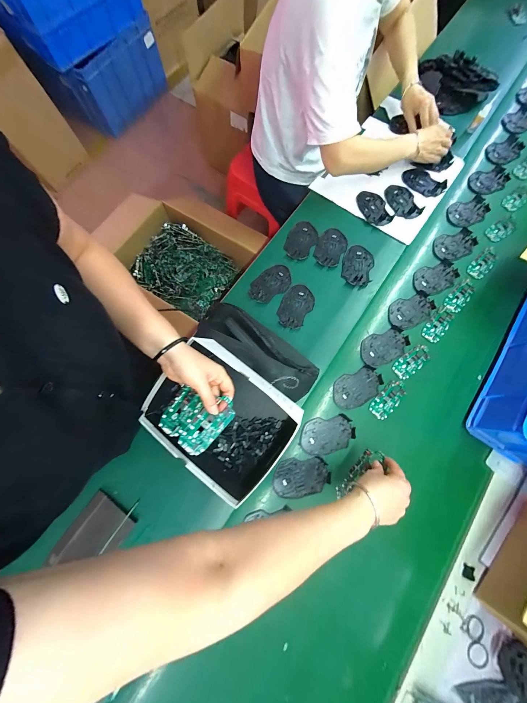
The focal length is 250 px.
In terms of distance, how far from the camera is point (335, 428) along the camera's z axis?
54.5 cm

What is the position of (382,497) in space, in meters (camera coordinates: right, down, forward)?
(0.174, 0.214, 0.375)

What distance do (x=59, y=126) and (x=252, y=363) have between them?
1.827 meters

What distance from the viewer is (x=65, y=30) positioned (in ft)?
3.993

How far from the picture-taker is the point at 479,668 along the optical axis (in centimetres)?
44.9

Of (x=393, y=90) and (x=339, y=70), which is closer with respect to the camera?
(x=339, y=70)

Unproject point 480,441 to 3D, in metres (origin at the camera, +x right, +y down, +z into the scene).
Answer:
(0.456, 0.189, 0.533)

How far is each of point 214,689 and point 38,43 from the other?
2502 mm

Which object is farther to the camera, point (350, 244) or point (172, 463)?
point (350, 244)

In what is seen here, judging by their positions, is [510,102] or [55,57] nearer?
[510,102]

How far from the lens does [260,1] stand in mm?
1586

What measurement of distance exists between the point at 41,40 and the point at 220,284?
1474 millimetres

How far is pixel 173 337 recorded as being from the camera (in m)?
0.376

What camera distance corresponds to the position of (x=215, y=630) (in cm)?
22.7

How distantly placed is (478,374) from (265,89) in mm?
889

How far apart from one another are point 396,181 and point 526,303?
454 millimetres

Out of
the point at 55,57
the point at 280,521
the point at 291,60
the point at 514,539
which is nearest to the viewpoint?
the point at 280,521

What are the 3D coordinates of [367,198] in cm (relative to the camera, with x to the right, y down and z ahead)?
(28.1, -41.5, 67.4)

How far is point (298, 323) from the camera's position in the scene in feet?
1.989

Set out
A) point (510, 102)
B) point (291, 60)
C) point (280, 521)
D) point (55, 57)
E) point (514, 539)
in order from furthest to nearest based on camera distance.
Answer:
point (55, 57), point (510, 102), point (291, 60), point (514, 539), point (280, 521)

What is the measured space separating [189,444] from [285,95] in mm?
823

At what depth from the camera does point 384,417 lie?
549 mm

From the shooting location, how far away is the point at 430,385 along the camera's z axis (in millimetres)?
564
